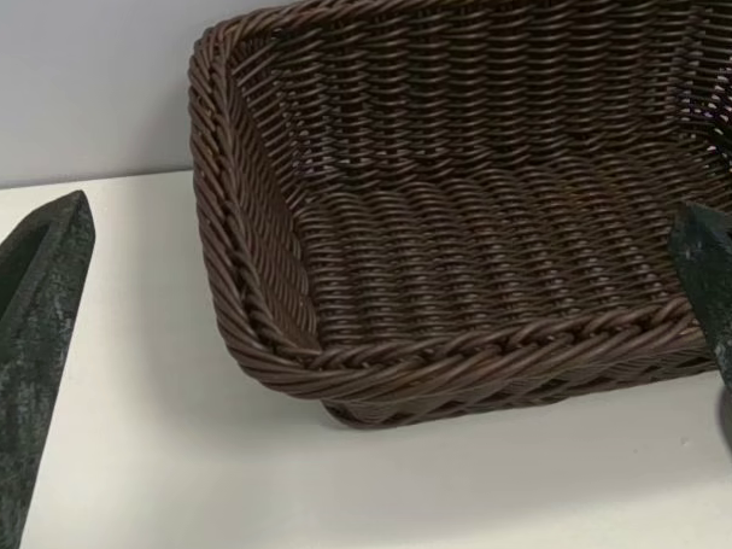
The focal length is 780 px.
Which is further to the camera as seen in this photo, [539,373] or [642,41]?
[642,41]

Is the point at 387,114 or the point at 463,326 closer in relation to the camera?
the point at 463,326

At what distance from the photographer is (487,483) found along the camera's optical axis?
0.317 metres

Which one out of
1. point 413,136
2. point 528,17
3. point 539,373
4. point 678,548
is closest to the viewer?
point 539,373

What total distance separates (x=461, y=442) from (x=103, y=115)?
0.244 metres

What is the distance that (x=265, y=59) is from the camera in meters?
0.348

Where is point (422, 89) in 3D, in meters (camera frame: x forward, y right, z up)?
(0.377, 0.027, 0.090)

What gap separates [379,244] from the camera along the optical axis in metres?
0.380

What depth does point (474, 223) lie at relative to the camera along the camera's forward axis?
0.387 meters

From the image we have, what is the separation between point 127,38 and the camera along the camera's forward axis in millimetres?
365

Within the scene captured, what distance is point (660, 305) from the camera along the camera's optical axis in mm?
247

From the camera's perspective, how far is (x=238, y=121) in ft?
1.078

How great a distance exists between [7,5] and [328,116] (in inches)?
6.19

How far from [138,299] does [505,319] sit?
17.6cm

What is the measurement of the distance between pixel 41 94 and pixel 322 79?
0.146 metres

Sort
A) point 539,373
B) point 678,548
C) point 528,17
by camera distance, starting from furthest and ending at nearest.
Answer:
point 528,17 > point 678,548 > point 539,373

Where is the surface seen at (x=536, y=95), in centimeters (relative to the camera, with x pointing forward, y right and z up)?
(39.1, 8.4, 8.9)

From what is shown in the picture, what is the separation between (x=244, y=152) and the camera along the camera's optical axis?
0.324 metres

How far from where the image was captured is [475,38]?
0.363 meters

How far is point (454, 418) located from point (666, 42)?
214mm

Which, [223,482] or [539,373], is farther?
[223,482]

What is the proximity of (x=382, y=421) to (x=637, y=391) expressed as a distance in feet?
0.366

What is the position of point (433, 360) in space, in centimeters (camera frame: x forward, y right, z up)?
(23.6, 2.0, -2.5)
